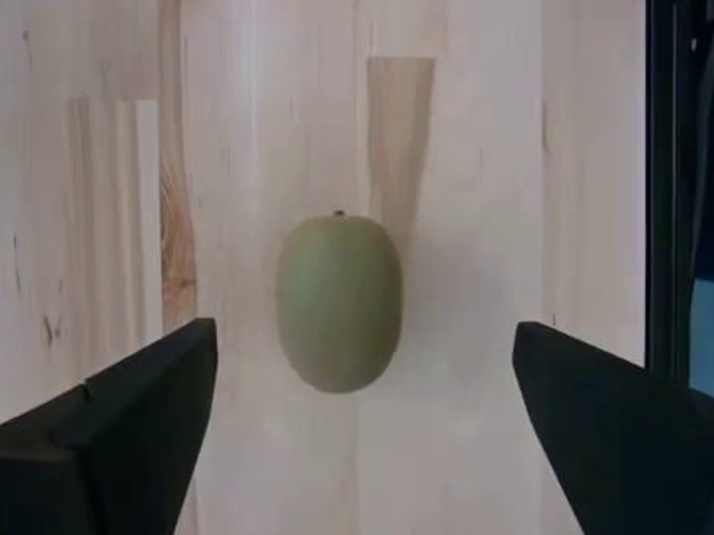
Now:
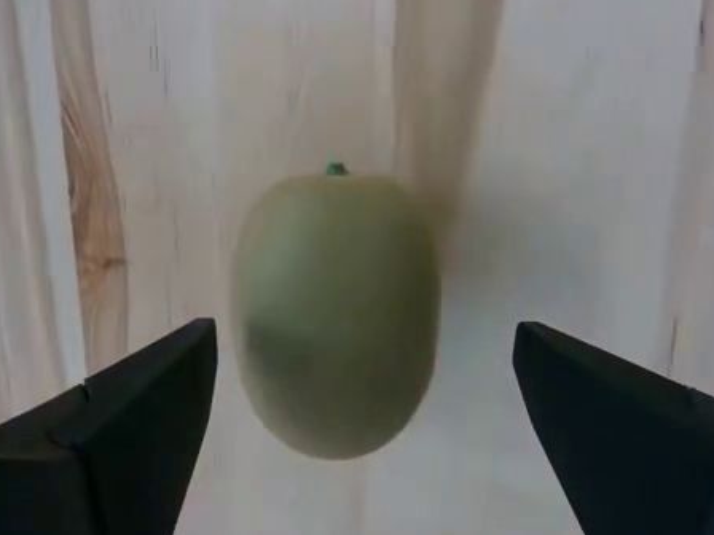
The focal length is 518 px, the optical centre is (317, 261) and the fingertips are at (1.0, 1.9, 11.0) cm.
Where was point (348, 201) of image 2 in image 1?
[346, 230]
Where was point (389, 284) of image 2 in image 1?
[375, 275]
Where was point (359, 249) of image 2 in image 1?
[357, 256]
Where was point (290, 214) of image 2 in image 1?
[316, 238]
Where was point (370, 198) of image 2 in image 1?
[360, 228]
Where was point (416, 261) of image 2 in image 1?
[388, 265]
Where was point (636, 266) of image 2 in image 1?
[525, 278]
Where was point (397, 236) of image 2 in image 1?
[378, 251]
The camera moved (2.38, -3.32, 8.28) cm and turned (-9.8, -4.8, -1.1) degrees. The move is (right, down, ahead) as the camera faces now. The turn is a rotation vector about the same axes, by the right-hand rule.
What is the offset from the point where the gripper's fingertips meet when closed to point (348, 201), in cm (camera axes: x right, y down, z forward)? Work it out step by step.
Same point in image 1: (346, 230)
Lens distortion: small
Without the rotation = (346, 230) rotated by (9.8, 4.8, 1.1) degrees = (393, 140)
Parallax in y = 140 - 201 = -61 px
Pixels from centre = 140 - 261 = -121 px
Depth = (focal length * move down - pixels from centre * move ahead) / parallax = (518 * (-3.32) - (-121) * 8.28) / (-61) = (-1719.76 - (-1001.88)) / (-61) = -717.88 / (-61) = 11.8 cm
Right of the camera = (x - centre x) * depth / focal length = (348 - 317) * 11.8 / 518 = 0.7 cm
Down from the camera = (y - centre y) * depth / focal length = (201 - 261) * 11.8 / 518 = -1.4 cm
From the fingertips = (right, down, depth) - fingertips = (0.7, -1.4, 11.8) - (1.0, 1.9, 11.0) = (-0.3, -3.3, 0.8) cm
If I closed now, would that point be between the fingertips? no
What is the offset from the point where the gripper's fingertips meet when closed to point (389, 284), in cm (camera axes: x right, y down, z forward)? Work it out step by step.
Same point in image 1: (375, 275)
Lens distortion: small
Without the rotation = (375, 275) rotated by (9.8, 4.8, 1.1) degrees = (421, 187)
Parallax in y = 187 - 284 = -97 px
Pixels from centre = 187 - 261 = -74 px
Depth = (focal length * move down - pixels from centre * move ahead) / parallax = (518 * (-3.32) - (-74) * 8.28) / (-97) = (-1719.76 - (-612.72)) / (-97) = -1107.04 / (-97) = 11.4 cm
Right of the camera = (x - centre x) * depth / focal length = (389 - 317) * 11.4 / 518 = 1.6 cm
Down from the camera = (y - centre y) * depth / focal length = (284 - 261) * 11.4 / 518 = 0.5 cm
From the fingertips = (right, down, depth) - fingertips = (1.6, 0.5, 11.4) - (1.0, 1.9, 11.0) = (0.6, -1.4, 0.4) cm
If I closed now, would that point be between the fingertips? maybe
